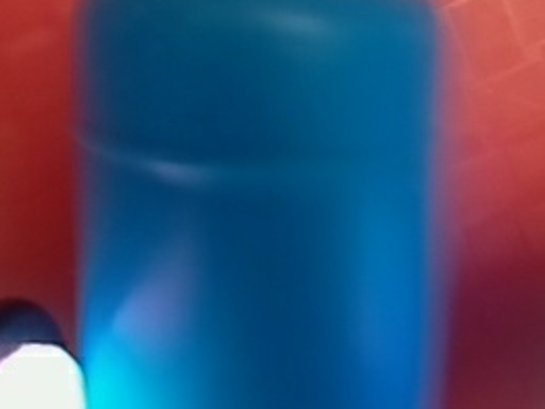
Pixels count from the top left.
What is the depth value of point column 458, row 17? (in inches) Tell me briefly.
From the viewpoint of this photo, point column 458, row 17 is 3.3 inches away.
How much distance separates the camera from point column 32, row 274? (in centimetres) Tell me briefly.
The estimated depth of point column 32, row 274 from the camera is 9.2 centimetres.
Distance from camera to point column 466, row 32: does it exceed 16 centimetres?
No
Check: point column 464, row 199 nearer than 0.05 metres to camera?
No
